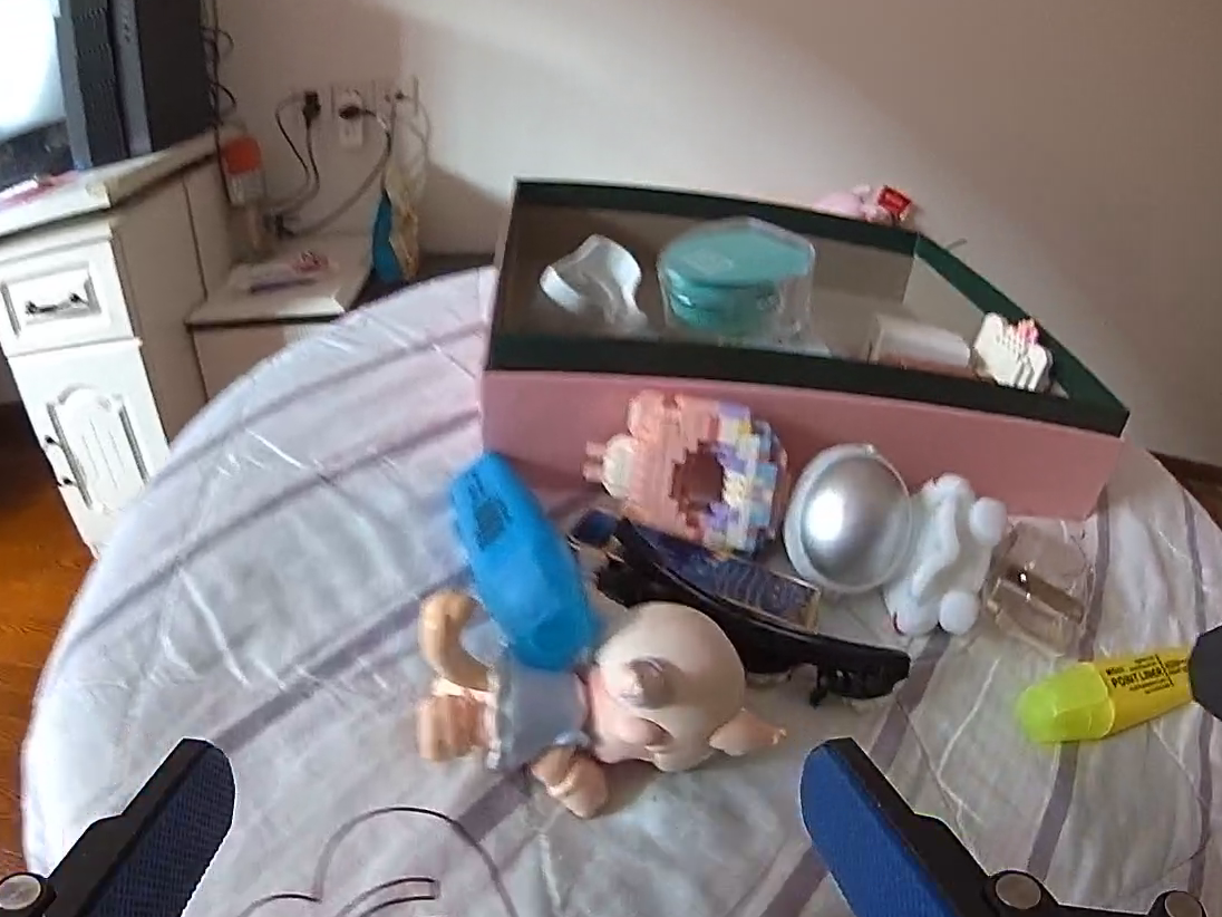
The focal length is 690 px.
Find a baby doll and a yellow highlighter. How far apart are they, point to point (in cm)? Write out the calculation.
Baby doll: at (659, 695), depth ≈ 13.8 cm
Yellow highlighter: at (1093, 700), depth ≈ 15.0 cm
Offset across the image ≈ 14.8 cm
Depth offset = 15.0 − 13.8 = 1.2 cm
Straight-line distance = √(offset across the image² + depth offset²) = √(14.8² + 1.2²) = 14.8 cm
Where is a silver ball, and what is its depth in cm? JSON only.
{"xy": [851, 499], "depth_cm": 18.7}
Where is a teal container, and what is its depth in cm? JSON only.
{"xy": [734, 277], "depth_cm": 24.1}
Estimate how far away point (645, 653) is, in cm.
14.7
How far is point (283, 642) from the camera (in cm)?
18.4
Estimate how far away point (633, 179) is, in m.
1.24
